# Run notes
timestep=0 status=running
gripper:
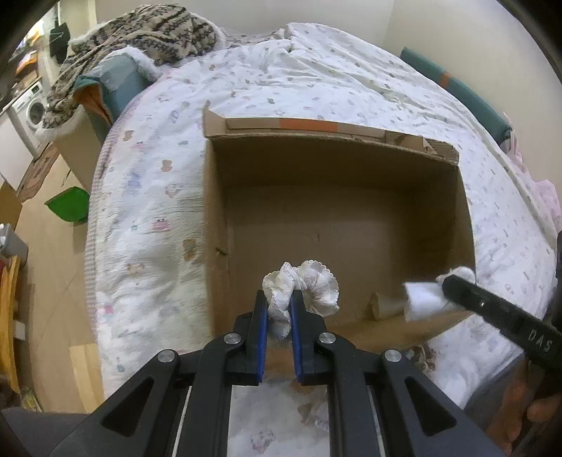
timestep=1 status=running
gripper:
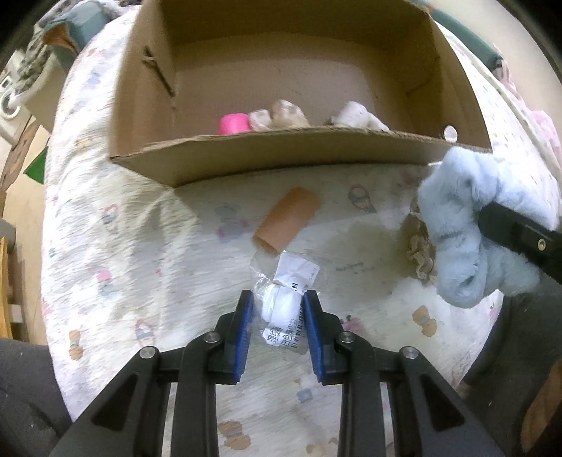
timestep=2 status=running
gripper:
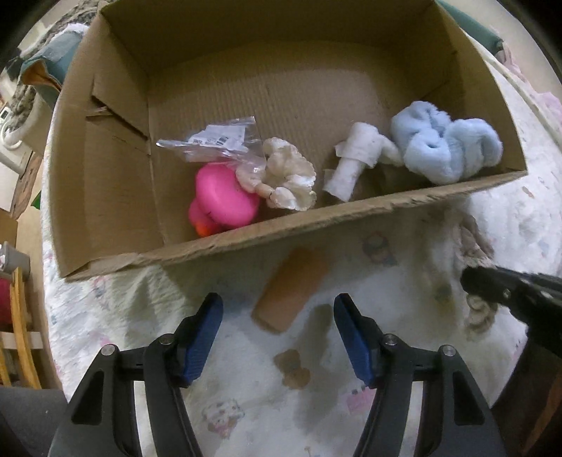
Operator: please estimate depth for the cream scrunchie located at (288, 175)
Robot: About 11 centimeters.
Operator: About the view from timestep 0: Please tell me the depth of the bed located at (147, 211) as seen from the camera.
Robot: About 26 centimeters.
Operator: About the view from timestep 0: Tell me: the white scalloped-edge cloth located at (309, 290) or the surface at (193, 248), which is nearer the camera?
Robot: The white scalloped-edge cloth located at (309, 290).
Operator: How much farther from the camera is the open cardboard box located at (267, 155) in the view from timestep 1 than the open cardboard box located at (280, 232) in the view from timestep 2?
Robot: 6 centimeters.
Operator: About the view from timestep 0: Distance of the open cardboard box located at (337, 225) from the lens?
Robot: About 26 centimeters.
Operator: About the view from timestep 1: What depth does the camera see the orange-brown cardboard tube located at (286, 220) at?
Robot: About 15 centimeters.
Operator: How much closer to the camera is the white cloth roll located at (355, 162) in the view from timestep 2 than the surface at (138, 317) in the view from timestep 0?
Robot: 7 centimeters.
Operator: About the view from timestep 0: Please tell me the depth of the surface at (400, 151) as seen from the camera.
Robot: About 17 centimeters.
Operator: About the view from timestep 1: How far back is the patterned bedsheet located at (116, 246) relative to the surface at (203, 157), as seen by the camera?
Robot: About 3 centimeters.
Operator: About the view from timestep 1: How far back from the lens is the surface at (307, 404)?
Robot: About 11 centimeters.
